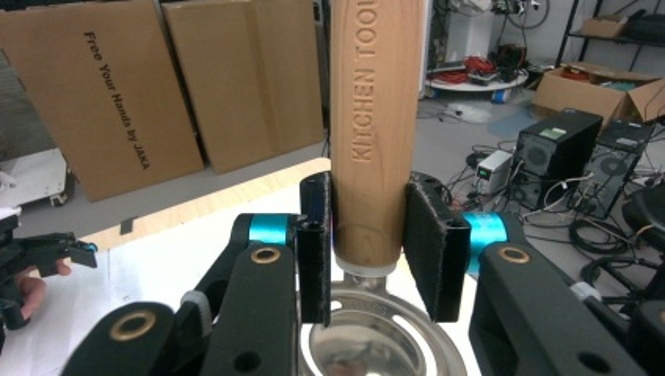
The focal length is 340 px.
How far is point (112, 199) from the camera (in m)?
1.871
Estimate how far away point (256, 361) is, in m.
0.045
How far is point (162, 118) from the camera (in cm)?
182.1
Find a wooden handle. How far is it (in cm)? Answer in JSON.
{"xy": [377, 25], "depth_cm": 8.2}
